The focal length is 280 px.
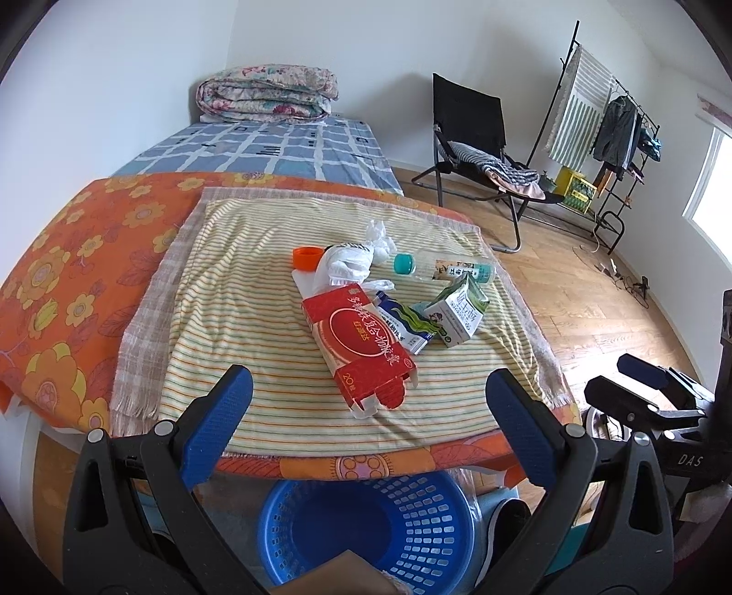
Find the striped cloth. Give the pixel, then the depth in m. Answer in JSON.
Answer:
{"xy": [238, 321], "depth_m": 0.319}

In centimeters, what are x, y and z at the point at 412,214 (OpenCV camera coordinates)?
(10.4, -16.9, 62.4)

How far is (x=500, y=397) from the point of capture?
9.4 centimetres

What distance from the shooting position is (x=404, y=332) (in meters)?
0.348

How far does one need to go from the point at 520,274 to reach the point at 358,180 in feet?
3.024

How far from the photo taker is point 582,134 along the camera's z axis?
1.371 m

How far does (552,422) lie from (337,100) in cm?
196.8

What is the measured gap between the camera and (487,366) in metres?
0.365

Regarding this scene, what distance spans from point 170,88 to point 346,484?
1543mm

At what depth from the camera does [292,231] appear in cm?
47.0

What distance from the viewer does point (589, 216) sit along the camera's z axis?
185.9 centimetres

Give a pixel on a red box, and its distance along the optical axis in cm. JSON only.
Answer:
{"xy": [359, 348], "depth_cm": 29.3}

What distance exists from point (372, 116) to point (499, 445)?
1.924 m

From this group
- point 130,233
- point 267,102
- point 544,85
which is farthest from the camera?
point 544,85

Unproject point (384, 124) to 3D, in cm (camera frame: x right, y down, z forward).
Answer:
(12.2, -112.1, 169.4)

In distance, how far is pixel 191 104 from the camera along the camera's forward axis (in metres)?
1.011

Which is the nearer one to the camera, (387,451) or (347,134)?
(387,451)

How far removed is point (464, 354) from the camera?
371mm

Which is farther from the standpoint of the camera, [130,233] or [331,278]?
[130,233]
